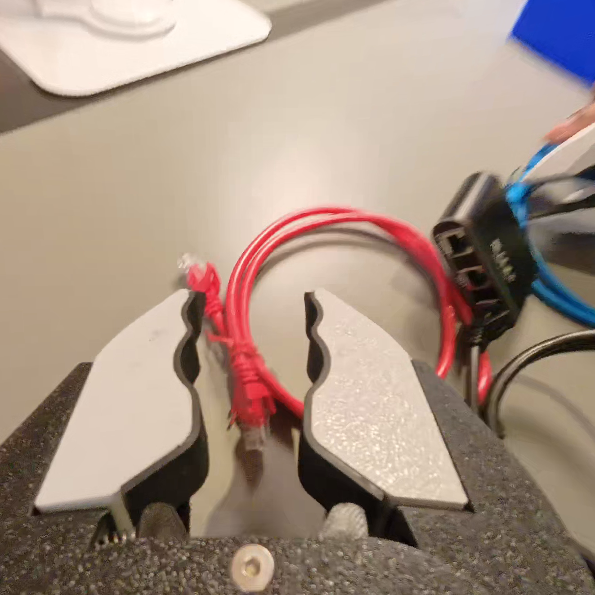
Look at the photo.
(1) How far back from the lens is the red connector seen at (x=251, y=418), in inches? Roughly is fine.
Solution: 6 in.
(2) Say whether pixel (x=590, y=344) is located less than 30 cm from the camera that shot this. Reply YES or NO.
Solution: YES.
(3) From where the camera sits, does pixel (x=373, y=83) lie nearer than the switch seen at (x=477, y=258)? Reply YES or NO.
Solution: NO.
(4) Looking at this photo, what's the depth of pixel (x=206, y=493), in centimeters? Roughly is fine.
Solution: 14 cm.
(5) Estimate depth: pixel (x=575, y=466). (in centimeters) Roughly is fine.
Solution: 19 cm.
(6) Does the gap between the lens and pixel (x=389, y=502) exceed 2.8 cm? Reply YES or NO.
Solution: YES.
